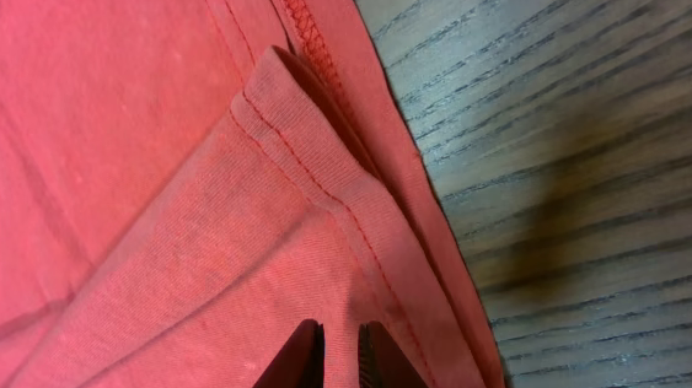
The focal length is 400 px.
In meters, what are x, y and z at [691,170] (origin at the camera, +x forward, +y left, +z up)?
(0.086, -0.074, 0.005)

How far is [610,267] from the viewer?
0.310 feet

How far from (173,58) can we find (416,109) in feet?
0.27

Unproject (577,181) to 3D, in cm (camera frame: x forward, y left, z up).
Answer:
(9.4, -5.4, 0.3)

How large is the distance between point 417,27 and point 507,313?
3.05 inches

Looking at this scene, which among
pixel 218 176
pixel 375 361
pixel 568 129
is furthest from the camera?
pixel 218 176

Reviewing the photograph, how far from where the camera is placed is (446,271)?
108mm

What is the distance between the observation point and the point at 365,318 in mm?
114

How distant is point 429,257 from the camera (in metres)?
0.11

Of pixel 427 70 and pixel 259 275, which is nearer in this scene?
pixel 427 70

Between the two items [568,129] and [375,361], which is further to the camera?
[568,129]

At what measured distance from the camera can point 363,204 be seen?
0.352ft

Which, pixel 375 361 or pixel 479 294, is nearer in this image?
pixel 375 361

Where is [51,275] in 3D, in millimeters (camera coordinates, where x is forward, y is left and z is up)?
(171, 130, -36)

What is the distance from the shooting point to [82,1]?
0.14 m

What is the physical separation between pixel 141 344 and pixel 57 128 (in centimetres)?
9.0

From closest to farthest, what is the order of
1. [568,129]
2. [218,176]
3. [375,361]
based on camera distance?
[375,361], [568,129], [218,176]

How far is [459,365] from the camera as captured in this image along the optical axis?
0.357 ft

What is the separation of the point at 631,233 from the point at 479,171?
0.119ft

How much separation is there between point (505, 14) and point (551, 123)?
28 mm

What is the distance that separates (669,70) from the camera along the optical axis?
0.276ft

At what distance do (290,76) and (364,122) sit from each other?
23mm

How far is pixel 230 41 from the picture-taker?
4.69 inches
